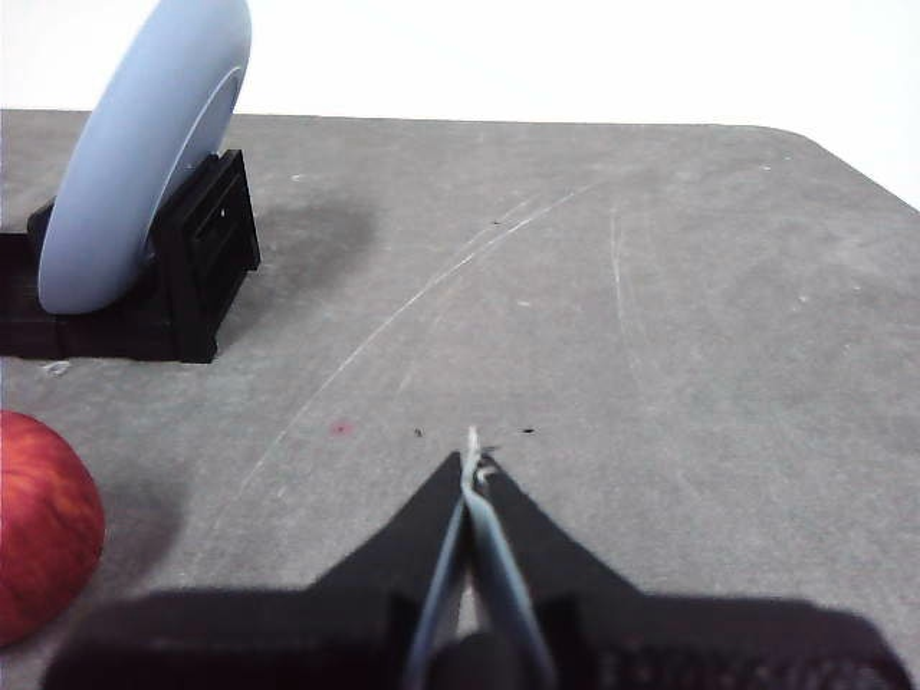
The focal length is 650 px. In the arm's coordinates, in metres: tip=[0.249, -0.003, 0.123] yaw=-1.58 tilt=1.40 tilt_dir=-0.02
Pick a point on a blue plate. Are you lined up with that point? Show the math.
Blue plate: pixel (137, 174)
Going straight down, the gripper lands: below the image
Gap right in the image ≈ -0.139 m
Gap up in the image ≈ 0.168 m
Image right, in the arm's axes = (cos(yaw), sin(yaw)) = (cos(-1.58), sin(-1.58)) = (-0.009, -1.000)
Image up, in the arm's axes = (-sin(yaw), cos(yaw)) = (1.000, -0.009)
Move = gap right · image right + gap up · image up = -0.139 · (-0.009, -1.000) + 0.168 · (1.000, -0.009) = (0.169, 0.137) m
New position = tip + move = (0.249, -0.003) + (0.169, 0.137) = (0.418, 0.134) m
Length of the move = √(0.169² + 0.137²) = 0.218 m
Lined up (within 0.02 m)? 0.218 ≥ 0.02, so no
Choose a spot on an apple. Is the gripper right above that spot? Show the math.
Apple: pixel (35, 525)
Going straight down, the gripper lands: below the image
Gap right in the image ≈ -0.125 m
Gap up in the image ≈ 0.037 m
Image right, in the arm's axes = (cos(yaw), sin(yaw)) = (cos(-1.58), sin(-1.58)) = (-0.009, -1.000)
Image up, in the arm's axes = (-sin(yaw), cos(yaw)) = (1.000, -0.009)
Move = gap right · image right + gap up · image up = -0.125 · (-0.009, -1.000) + 0.037 · (1.000, -0.009) = (0.038, 0.125) m
New position = tip + move = (0.249, -0.003) + (0.038, 0.125) = (0.287, 0.122) m
Length of the move = √(0.038² + 0.125²) = 0.131 m
Lined up (within 0.02 m)? 0.131 ≥ 0.02, so no
